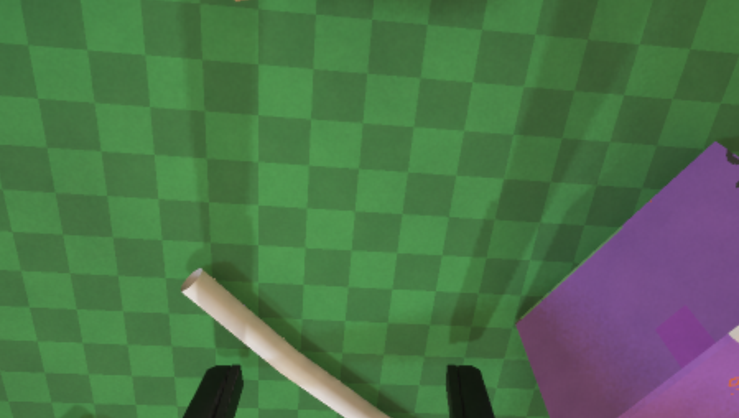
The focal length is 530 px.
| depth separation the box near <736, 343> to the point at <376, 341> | 5 centimetres |
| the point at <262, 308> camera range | 13 centimetres |
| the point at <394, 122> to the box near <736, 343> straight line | 7 centimetres |
